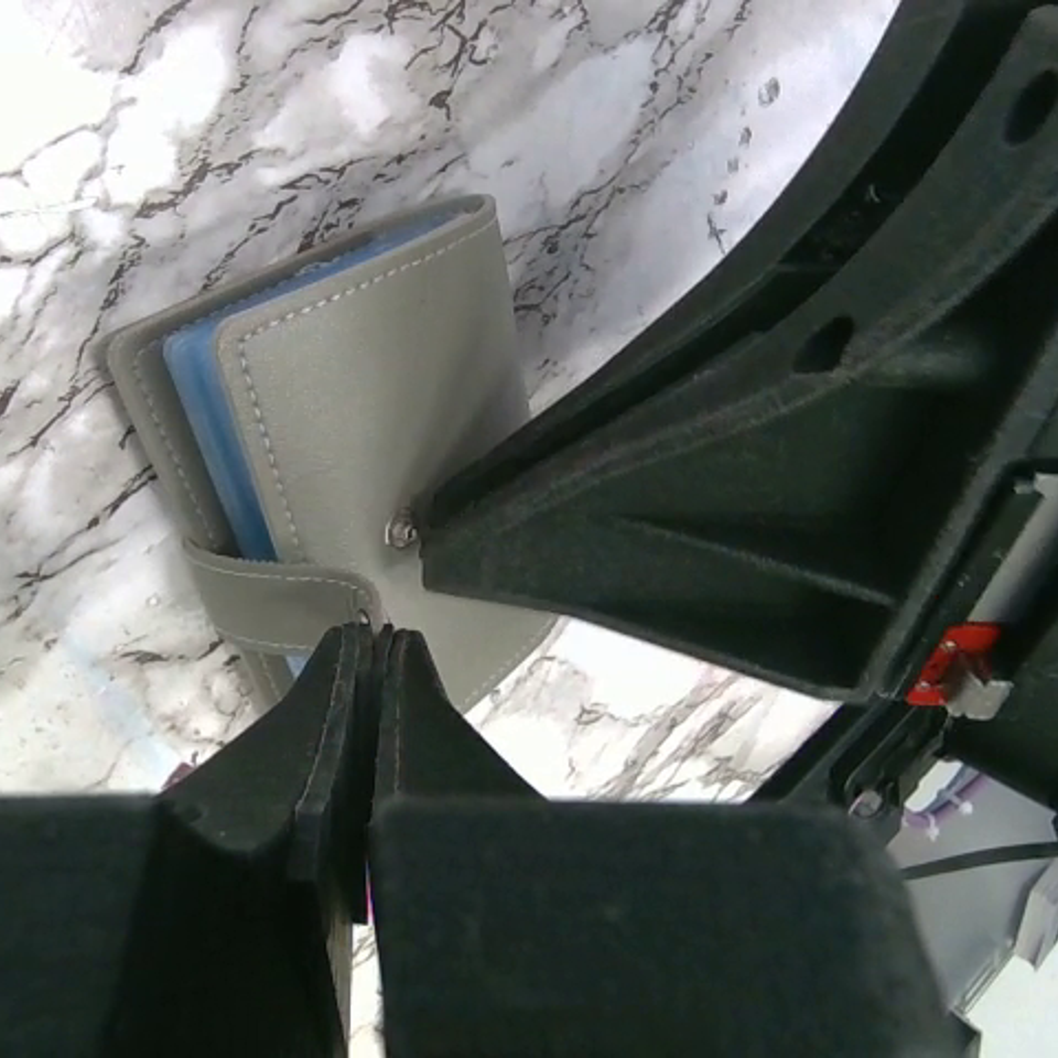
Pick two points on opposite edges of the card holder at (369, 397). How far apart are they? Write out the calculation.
Actual span: about 9.9 cm
Edge pixels: (289, 261), (469, 697)
Span in pixels = sqrt((469 - 289)^2 + (697 - 261)^2) = 472 px
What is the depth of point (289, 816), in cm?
7.0
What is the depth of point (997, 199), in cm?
9.5
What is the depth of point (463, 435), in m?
0.18
